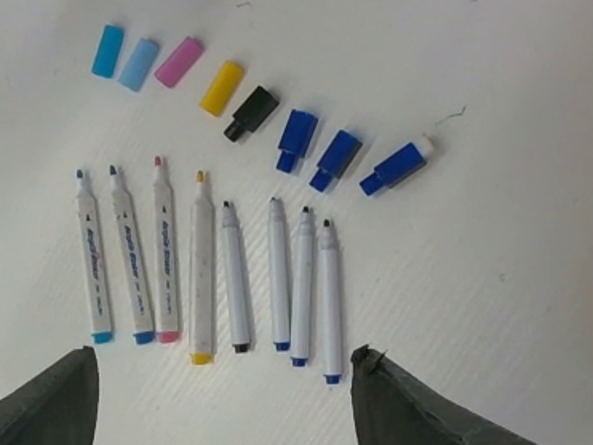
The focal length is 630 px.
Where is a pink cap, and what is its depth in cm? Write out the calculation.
Position in the image: (187, 53)
Endpoints: (161, 83), (198, 40)
Span in the image = √((198 - 161)² + (83 - 40)²) = 57 px
Physical span ≈ 3.2 cm
Depth = focal length × physical span / span in the image = 630 × 3.2 / 57 = 35.4 cm
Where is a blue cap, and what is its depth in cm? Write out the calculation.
Position in the image: (109, 48)
Endpoints: (101, 75), (116, 26)
Span in the image = √((116 - 101)² + (75 - 26)²) = 51 px
Physical span ≈ 3.1 cm
Depth = focal length × physical span / span in the image = 630 × 3.1 / 51 = 38.3 cm
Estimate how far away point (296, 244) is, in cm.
33.8
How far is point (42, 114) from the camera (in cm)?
41.6
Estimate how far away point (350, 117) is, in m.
0.33
